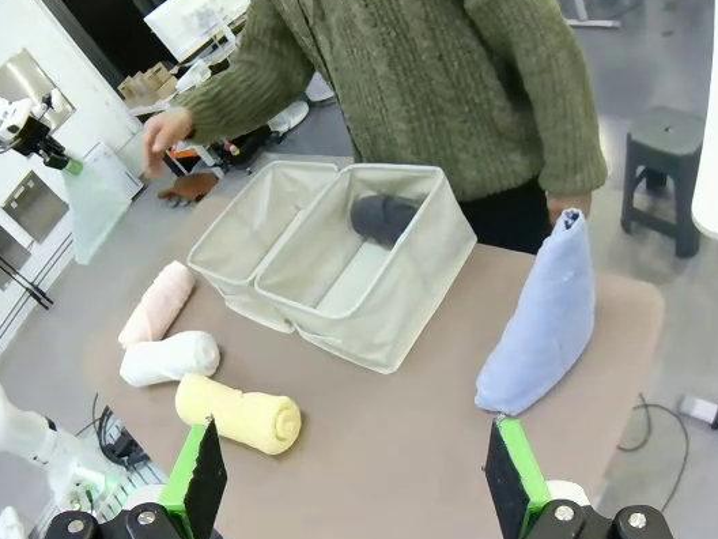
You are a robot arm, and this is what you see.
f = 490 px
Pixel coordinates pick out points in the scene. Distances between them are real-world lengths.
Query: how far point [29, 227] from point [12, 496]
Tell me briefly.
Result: They're about 2.32 m apart.
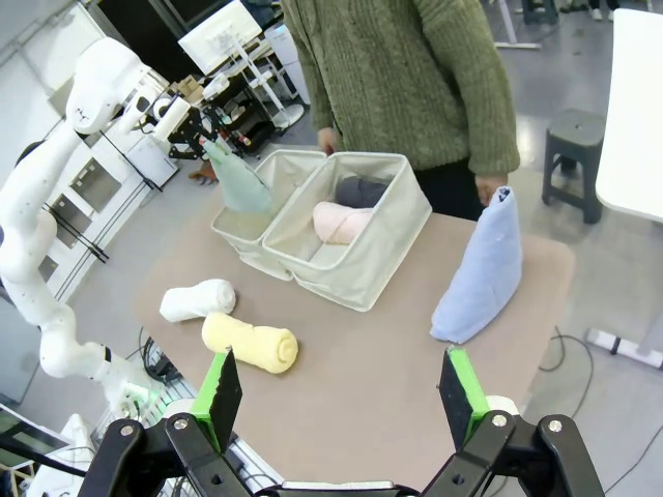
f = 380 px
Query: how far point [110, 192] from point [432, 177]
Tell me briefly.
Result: They're about 4.15 m apart.
